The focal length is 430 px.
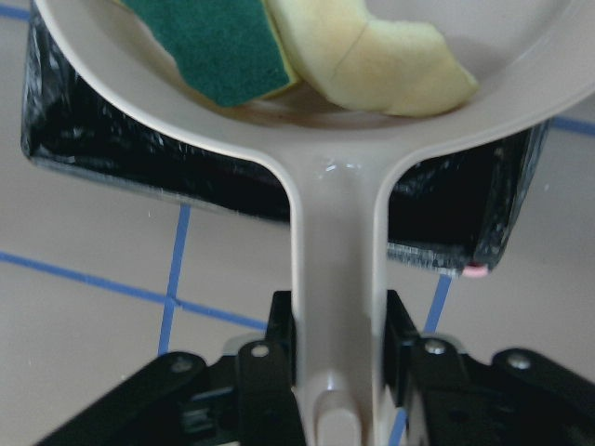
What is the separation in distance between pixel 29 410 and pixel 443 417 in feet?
1.815

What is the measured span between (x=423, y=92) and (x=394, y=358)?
91 millimetres

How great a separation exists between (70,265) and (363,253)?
39.7 centimetres

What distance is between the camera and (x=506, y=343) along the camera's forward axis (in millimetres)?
386

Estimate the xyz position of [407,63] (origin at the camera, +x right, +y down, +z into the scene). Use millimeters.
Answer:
(37, -55, 148)

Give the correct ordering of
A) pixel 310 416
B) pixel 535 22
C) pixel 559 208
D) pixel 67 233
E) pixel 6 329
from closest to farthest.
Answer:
1. pixel 310 416
2. pixel 535 22
3. pixel 559 208
4. pixel 67 233
5. pixel 6 329

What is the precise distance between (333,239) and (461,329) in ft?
0.978

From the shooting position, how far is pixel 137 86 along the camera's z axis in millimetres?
145

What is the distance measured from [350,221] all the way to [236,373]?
0.191ft

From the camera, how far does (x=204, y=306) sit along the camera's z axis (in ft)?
1.384

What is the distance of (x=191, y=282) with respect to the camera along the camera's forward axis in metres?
0.419

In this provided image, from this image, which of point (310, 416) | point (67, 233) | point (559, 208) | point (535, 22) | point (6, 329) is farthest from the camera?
point (6, 329)

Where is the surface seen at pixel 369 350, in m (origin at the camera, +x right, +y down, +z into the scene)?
(0.021, 0.041, 0.136)

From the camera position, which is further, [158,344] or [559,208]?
[158,344]

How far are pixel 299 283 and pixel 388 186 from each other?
4.2 cm

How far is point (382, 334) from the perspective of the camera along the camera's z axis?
0.444ft

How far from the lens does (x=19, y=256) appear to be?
0.446 metres

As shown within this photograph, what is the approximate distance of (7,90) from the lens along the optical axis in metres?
0.399

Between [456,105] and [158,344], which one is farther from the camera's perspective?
[158,344]

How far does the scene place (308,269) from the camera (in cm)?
13.8

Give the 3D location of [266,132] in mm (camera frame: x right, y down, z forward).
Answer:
(-13, -32, 154)

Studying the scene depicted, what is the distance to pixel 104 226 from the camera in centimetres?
42.1

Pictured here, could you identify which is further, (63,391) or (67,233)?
(63,391)
